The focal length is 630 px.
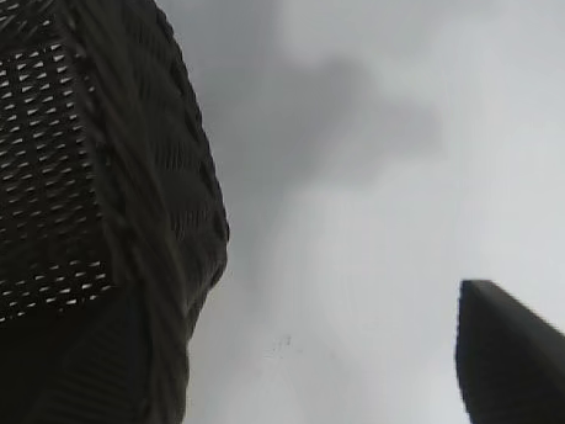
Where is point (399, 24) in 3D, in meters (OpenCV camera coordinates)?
(0.058, -0.093, 0.306)

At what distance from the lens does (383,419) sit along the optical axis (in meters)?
0.301

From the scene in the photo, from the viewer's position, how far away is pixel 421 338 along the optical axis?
29.7 cm

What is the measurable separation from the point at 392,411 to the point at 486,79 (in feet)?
0.526

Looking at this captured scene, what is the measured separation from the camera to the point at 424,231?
29.9 centimetres

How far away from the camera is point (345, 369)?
0.307 metres

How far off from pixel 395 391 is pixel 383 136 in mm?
120

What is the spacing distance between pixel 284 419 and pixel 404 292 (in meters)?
0.085

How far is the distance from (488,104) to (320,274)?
11.3 centimetres

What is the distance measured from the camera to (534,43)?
0.288 m

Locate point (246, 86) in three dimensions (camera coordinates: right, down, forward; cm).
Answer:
(-1.9, -6.6, 32.8)

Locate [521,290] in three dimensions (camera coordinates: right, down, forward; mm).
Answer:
(106, 35, 286)

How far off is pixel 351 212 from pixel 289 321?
0.201ft

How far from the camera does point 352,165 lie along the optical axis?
1.016 ft

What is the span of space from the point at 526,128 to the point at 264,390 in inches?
6.93

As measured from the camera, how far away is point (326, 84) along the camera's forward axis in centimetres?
31.5

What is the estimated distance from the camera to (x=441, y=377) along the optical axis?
29.4 centimetres

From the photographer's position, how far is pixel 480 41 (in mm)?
295
